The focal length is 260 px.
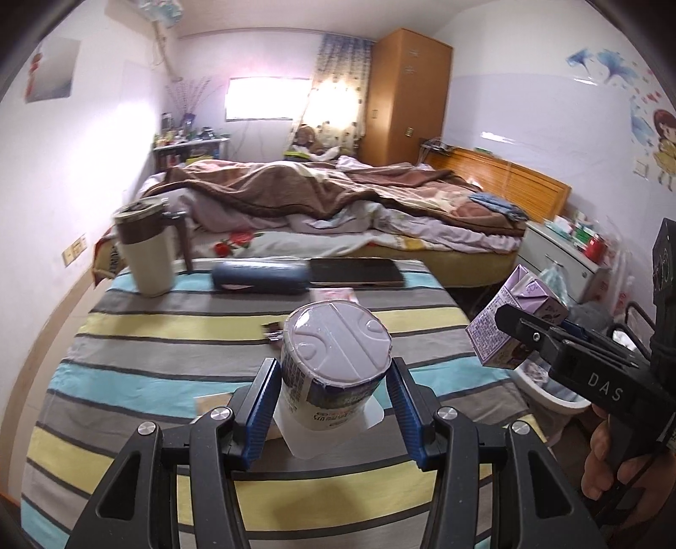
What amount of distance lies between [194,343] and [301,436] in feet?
0.663

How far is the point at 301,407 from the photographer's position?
4.45 inches

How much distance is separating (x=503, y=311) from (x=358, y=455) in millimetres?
161

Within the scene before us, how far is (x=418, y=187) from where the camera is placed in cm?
154.2

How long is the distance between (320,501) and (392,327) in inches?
8.98

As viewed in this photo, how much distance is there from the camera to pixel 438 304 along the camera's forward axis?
0.383m

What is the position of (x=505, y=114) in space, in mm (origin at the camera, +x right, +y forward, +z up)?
(1216, 1213, 1306)

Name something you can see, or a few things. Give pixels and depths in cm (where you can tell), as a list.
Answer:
- wooden wardrobe (407, 95): 169.1 cm
- bright window (260, 99)

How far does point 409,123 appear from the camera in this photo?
6.062 feet

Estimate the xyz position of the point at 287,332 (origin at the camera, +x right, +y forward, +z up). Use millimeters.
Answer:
(-20, 104, -15)

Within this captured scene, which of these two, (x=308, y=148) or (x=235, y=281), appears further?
(x=308, y=148)

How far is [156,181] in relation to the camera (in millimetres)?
867

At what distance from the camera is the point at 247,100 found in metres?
2.021

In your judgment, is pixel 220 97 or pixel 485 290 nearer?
pixel 485 290

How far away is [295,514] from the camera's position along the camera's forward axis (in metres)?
0.142

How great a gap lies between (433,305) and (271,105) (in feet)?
9.148

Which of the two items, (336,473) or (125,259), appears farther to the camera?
(125,259)

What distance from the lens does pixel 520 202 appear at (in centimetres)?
119.5
